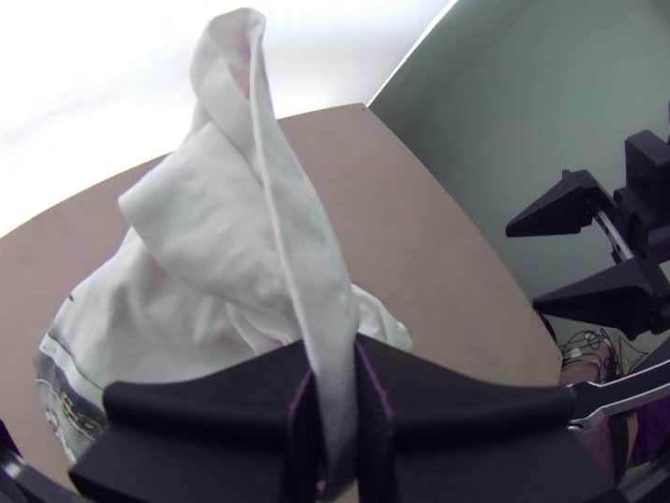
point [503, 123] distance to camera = 140.8 centimeters
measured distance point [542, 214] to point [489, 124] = 154.1 centimeters
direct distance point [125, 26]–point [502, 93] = 165.1 centimeters
